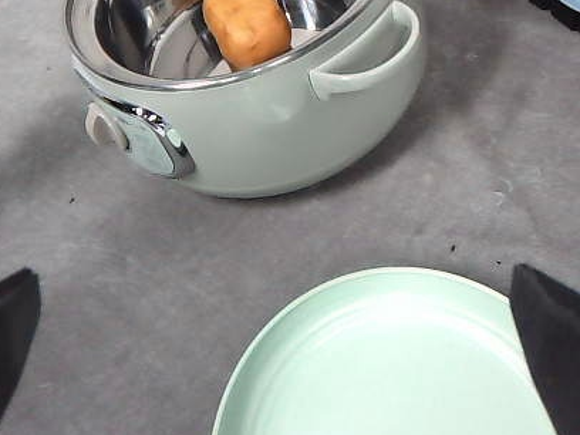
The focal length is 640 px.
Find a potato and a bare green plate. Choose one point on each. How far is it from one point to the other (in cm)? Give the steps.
Potato: pixel (246, 20), depth: about 45.2 cm
Bare green plate: pixel (391, 383), depth: about 36.1 cm
Gap in the image plane: about 23.5 cm
Depth gap = 45.2 - 36.1 = 9.1 cm
Total distance = sqrt(gap in the image plane^2 + depth gap^2) = sqrt(23.5^2 + 9.1^2) = 25.2 cm
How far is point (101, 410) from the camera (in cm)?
40.5
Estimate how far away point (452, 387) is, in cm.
35.1
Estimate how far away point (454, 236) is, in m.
0.413
